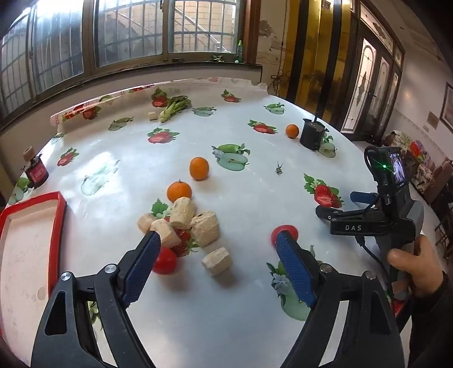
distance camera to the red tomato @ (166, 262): 15.6 cm
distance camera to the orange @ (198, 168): 26.4 cm
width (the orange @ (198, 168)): 3.0 cm
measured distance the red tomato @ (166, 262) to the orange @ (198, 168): 15.1 cm
